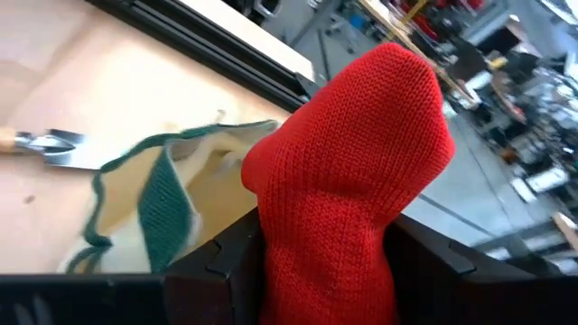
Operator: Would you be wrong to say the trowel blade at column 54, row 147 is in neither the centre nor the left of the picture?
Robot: Yes
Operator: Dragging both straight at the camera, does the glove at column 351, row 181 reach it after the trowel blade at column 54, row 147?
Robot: No
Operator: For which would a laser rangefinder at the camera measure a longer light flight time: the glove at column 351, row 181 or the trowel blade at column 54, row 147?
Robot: The trowel blade
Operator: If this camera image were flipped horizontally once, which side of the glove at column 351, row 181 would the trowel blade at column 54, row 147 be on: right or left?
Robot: Right
